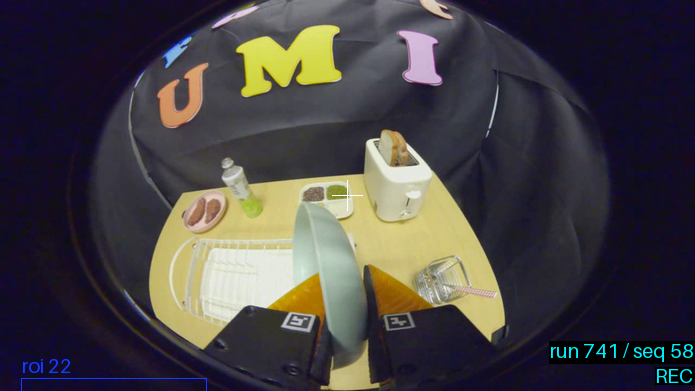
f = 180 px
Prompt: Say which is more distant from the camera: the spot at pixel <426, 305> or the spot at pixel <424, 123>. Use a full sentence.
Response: Of the pair the spot at pixel <426, 305> and the spot at pixel <424, 123>, the one farther out is the spot at pixel <424, 123>.

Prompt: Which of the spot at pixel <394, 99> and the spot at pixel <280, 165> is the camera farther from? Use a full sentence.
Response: Between the spot at pixel <280, 165> and the spot at pixel <394, 99>, the one that lies farther from the camera is the spot at pixel <280, 165>.

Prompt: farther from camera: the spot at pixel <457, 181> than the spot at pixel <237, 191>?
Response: yes

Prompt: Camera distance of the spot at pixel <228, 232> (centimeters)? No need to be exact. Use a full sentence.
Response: From the lens, the spot at pixel <228, 232> is about 42 cm away.

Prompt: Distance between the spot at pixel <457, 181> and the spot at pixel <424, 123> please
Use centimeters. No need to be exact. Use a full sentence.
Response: From the spot at pixel <457, 181> to the spot at pixel <424, 123> it is 48 cm.

